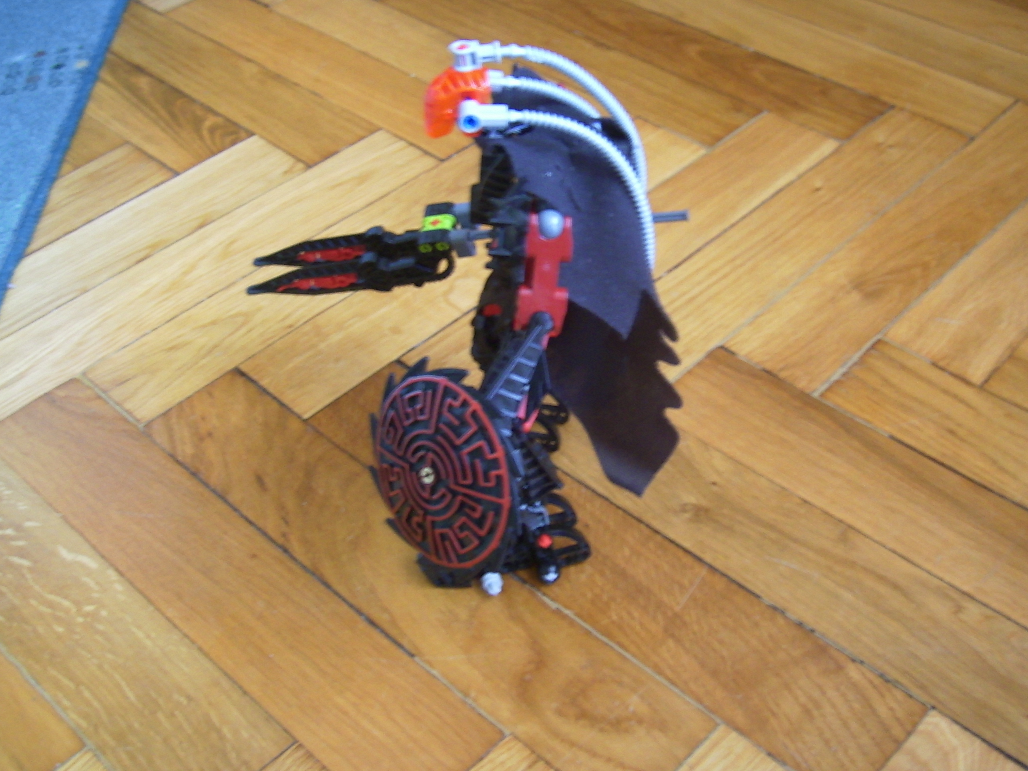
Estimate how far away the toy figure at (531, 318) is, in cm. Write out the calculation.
Endpoints: (685, 212), (394, 531)
Actual size ≈ 17.3 cm
Size in pixels = √((685 − 394)² + (531 − 212)²) = 432 px
Focal length ≈ 1140 px
Depth = focal length × actual size ÷ size in pixels = 1140 × 17.3 ÷ 432 = 45.7 cm
